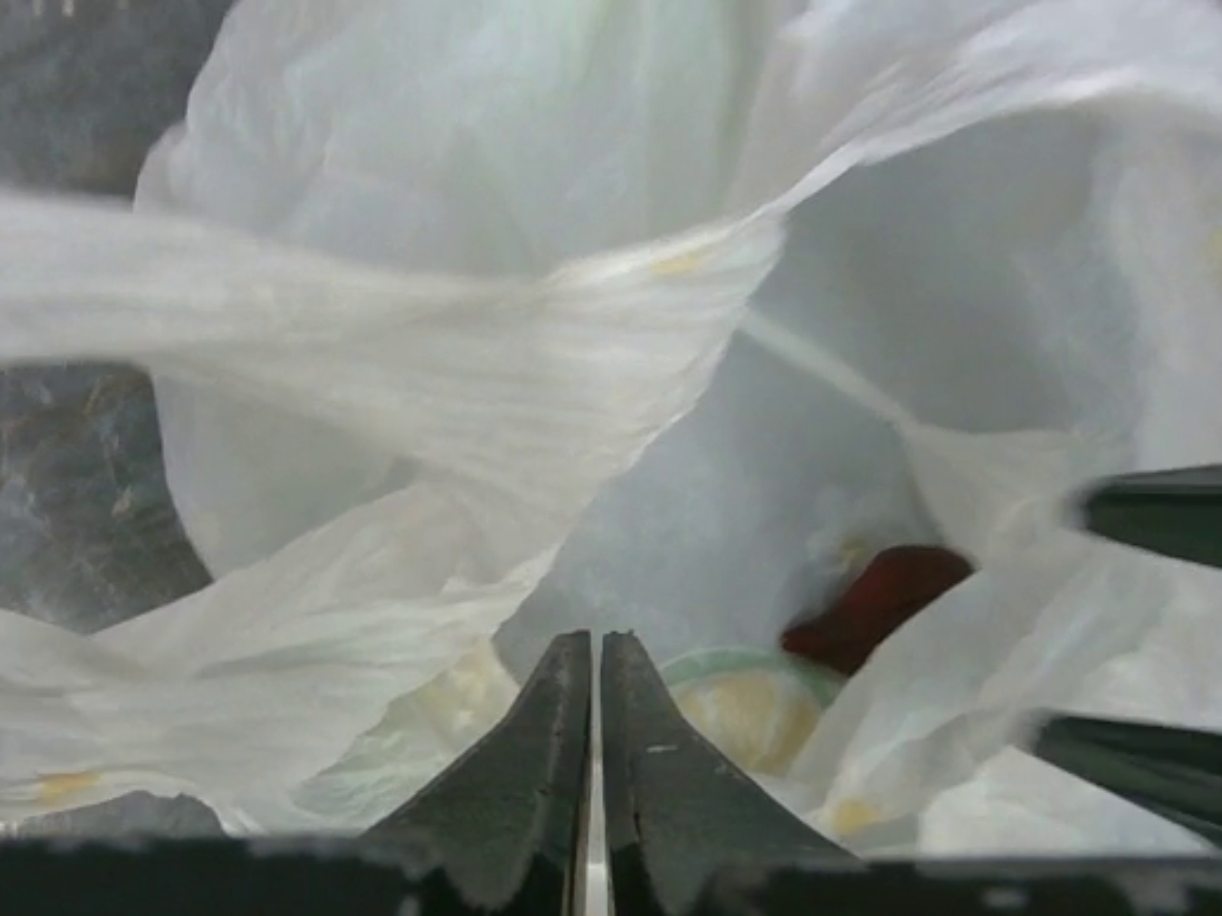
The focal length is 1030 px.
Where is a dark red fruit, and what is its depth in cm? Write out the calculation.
Location: (881, 603)
Opposite edges: (810, 659), (943, 548)
Apparent span = sqrt((943 - 810)**2 + (659 - 548)**2) = 173 px
Actual span ~ 5.8 cm
Depth = focal length * actual span / apparent span = 1030 * 5.8 / 173 = 34.5 cm
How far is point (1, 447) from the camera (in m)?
0.254
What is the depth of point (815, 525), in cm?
35.2
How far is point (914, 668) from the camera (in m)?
0.295
